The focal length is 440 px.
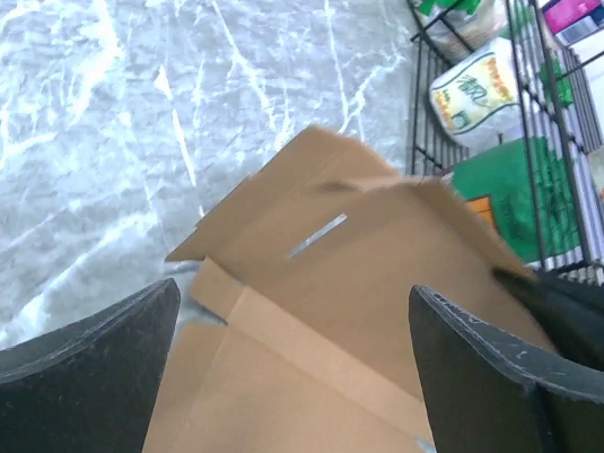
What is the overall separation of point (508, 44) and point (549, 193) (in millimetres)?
228

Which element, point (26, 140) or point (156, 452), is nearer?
point (156, 452)

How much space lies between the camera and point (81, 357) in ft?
0.287

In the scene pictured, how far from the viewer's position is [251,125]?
37.4 centimetres

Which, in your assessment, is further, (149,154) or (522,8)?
(522,8)

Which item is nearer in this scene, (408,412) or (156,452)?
(156,452)

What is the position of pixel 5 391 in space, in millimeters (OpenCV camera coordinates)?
(-45, 25, 66)

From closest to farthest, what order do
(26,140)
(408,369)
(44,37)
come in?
1. (26,140)
2. (44,37)
3. (408,369)

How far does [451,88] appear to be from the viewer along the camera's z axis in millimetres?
533

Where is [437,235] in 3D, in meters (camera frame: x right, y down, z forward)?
(0.074, 0.005, 0.240)

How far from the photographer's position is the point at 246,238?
10.39 inches

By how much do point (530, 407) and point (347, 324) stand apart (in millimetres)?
251

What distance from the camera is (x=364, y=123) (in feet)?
1.569

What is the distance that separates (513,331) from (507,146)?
206 mm

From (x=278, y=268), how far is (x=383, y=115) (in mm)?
293

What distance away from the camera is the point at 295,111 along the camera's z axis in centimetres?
41.6

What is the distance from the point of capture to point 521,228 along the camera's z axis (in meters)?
0.375

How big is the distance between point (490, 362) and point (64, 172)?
0.863 feet

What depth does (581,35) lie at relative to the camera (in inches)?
19.28

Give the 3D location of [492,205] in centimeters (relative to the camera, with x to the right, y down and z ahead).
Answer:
(16.9, -1.9, 38.7)

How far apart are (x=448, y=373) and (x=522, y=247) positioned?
32.3cm

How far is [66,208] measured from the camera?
259 millimetres

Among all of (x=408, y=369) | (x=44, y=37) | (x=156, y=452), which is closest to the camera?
(x=156, y=452)
